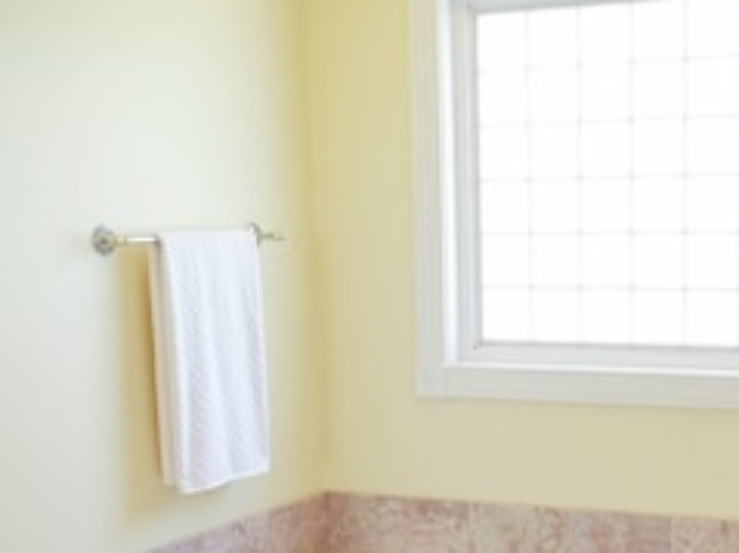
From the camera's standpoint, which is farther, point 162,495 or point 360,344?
point 360,344

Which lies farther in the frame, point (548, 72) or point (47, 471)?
point (548, 72)

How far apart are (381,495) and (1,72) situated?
5.19 feet

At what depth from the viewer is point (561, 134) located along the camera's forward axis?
3.51m

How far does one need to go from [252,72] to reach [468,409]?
1083 mm

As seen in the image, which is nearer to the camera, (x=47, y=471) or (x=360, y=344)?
(x=47, y=471)

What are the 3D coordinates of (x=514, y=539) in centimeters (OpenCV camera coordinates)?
(41, 74, 342)

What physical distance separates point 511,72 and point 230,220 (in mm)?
896

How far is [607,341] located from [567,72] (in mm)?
754

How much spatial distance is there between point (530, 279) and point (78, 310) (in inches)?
50.7

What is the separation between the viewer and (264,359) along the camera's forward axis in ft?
10.9

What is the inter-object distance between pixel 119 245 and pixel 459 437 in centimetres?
111

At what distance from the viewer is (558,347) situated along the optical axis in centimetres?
350

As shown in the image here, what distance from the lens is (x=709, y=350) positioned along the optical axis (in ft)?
10.7

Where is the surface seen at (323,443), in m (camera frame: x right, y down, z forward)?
(-0.14, 0.50, 3.72)

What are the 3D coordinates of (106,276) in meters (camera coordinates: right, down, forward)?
(-0.59, 0.01, 2.98)

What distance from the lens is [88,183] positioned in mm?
2940

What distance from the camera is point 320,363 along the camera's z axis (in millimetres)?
3722

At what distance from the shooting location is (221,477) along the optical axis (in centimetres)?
314

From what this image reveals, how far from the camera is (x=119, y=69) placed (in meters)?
3.04

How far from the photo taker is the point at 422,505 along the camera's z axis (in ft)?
11.7
